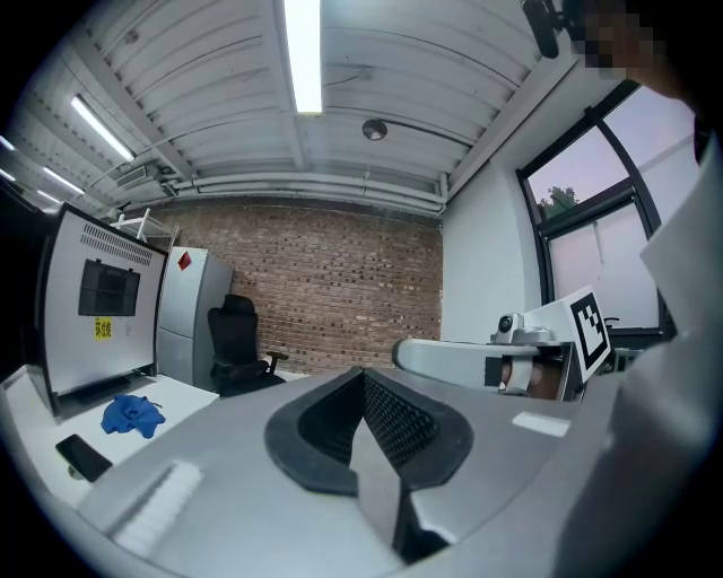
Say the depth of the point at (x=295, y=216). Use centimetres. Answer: 203.0 cm.
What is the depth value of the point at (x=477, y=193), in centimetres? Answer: 148.4 cm.
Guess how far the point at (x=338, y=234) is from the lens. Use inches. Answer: 80.7 in.
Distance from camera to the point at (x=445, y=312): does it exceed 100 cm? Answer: Yes.
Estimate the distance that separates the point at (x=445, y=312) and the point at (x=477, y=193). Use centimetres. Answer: 141.2 cm.
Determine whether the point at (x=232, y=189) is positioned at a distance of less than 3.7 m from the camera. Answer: Yes.
